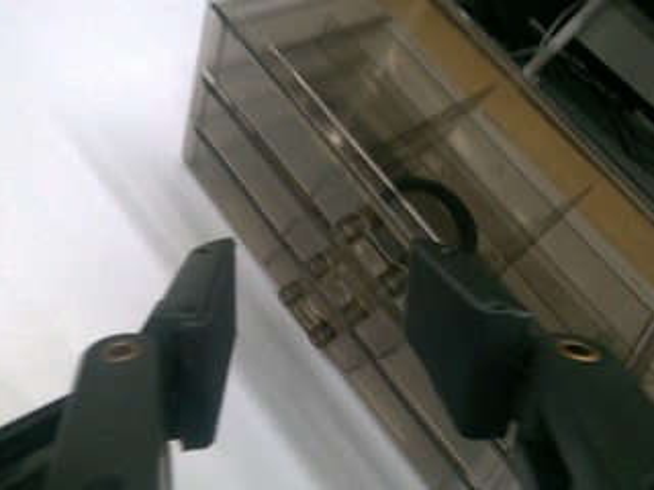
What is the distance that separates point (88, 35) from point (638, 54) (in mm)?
1599

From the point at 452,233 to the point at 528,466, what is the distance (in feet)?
0.71

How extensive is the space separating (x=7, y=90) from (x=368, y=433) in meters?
0.27

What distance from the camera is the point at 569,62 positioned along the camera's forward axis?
1546mm

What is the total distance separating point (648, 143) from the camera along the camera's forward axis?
1.55 meters

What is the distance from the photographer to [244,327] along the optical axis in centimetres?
22.4

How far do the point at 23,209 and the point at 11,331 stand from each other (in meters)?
0.06

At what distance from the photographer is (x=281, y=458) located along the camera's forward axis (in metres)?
0.20

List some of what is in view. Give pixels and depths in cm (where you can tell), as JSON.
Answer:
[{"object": "dark ring", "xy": [438, 213]}, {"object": "small drawer knobs", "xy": [319, 264], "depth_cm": 20.0}]

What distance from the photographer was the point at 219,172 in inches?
9.01

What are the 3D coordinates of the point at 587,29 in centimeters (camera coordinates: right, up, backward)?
(79.5, 66.3, -143.6)

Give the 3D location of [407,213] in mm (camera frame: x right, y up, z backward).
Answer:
(28, 11, -158)

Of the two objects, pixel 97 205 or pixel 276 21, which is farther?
pixel 97 205

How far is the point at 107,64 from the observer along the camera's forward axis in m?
0.26

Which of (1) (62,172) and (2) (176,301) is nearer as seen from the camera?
(2) (176,301)

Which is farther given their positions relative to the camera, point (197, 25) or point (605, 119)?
point (605, 119)

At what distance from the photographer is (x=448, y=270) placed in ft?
0.29

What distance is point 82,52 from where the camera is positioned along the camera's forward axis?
26.1 centimetres
